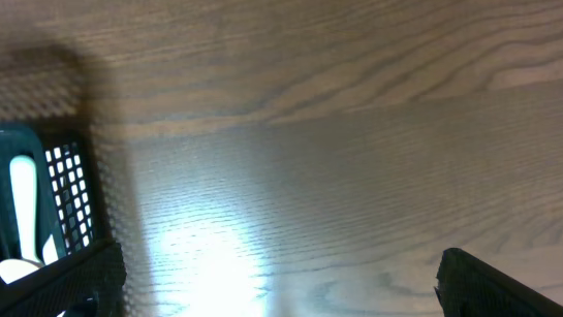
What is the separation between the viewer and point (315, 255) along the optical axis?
14.30 inches

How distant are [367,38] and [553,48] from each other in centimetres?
18.6

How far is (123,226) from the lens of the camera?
0.347 metres

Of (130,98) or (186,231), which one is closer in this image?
(130,98)

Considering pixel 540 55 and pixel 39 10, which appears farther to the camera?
pixel 540 55

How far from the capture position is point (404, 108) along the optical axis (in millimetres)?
334

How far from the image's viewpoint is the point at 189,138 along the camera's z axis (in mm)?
331

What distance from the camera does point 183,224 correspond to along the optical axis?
13.76 inches

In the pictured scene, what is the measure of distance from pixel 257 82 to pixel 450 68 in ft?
0.625

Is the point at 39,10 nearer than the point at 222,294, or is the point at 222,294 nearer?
the point at 39,10

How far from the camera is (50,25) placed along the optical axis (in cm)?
30.3

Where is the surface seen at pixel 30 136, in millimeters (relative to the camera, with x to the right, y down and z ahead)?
(-182, -16, 238)

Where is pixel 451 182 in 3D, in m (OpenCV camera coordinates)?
(0.178, 0.025, 0.352)

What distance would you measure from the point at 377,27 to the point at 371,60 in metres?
0.031

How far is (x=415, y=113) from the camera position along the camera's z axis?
33.5 centimetres

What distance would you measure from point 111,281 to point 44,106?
0.987 feet

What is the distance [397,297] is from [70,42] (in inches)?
16.79

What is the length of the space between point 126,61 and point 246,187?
168mm

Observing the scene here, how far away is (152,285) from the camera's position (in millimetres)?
363

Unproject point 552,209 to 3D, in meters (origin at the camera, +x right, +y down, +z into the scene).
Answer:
(0.293, 0.055, 0.364)

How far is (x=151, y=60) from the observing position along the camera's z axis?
1.028 feet
